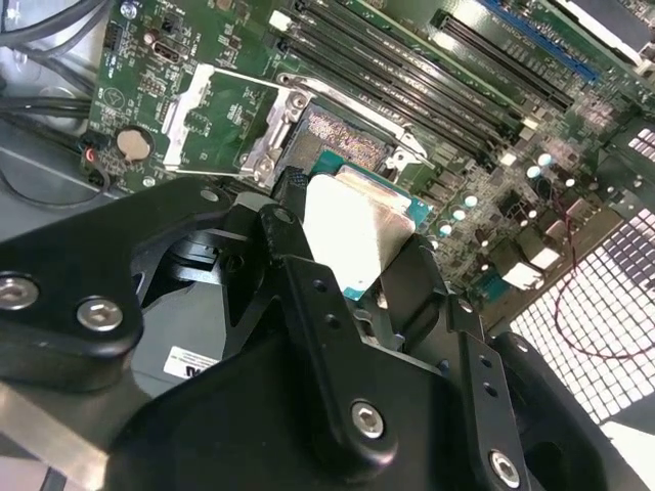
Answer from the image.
**Question:** Determine whether the point at (x=265, y=260) is positioned at a distance of less than 4.8 centimetres from the camera.
**Answer:** no

**Question:** depth of the point at (x=506, y=299)
Roughly is fine. Spell it out.
**Answer:** thirty centimetres

**Question:** Has the point at (x=398, y=165) got more than 50 centimetres of space between it and the camera?
**Answer:** no

